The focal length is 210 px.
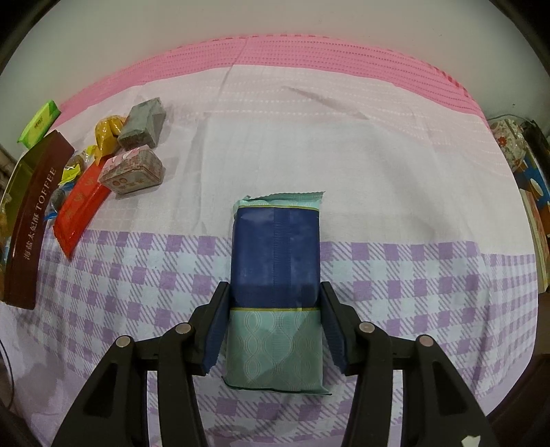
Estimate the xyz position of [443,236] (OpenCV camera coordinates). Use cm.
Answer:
(13.7, 0.2, 13.1)

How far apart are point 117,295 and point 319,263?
143mm

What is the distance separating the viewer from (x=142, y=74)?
0.24 metres

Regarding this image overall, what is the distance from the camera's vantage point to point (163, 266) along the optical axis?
128mm

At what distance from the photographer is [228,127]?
169 millimetres

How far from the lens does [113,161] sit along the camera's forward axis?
12.5 cm

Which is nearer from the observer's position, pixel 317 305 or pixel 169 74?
pixel 317 305

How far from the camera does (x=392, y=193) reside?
14.5 cm

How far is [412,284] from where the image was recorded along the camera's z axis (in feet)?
0.40

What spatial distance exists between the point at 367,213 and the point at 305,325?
0.290ft

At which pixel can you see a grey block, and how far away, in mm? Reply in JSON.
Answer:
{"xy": [144, 120], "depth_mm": 147}

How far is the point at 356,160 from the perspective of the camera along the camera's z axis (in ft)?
0.51

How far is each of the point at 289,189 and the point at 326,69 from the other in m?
0.21

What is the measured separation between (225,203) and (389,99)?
0.759ft

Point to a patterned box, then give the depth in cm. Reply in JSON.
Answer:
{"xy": [132, 170], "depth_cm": 12.3}

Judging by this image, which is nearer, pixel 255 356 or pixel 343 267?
pixel 255 356

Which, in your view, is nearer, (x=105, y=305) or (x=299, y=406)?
(x=299, y=406)

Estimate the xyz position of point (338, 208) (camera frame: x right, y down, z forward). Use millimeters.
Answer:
(44, -18, 140)

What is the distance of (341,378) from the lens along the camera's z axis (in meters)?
0.10
